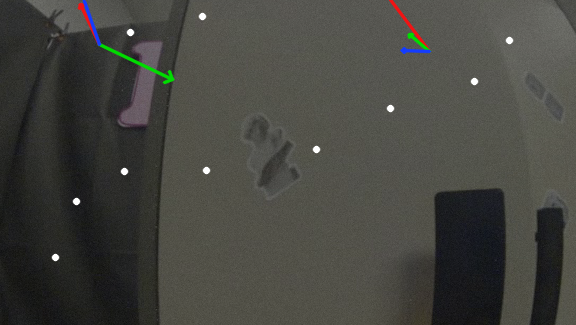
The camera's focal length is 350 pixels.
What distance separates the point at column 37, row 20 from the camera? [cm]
It's 91.2 centimeters away.
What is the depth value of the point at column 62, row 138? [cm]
85.6 centimeters or so.
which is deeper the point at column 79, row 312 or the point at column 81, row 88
Looks like the point at column 81, row 88.
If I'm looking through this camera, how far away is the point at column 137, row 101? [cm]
Approximately 94.1 centimeters.
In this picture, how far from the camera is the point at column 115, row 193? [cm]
It's roughly 82.2 centimeters from the lens.
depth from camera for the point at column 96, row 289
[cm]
72.2 centimeters, roughly.
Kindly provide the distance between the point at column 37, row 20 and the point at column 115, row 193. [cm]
That's roughly 86.3 centimeters.
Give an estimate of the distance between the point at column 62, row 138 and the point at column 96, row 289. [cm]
The distance is about 51.4 centimeters.
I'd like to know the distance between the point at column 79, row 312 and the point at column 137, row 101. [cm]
approx 71.1 centimeters
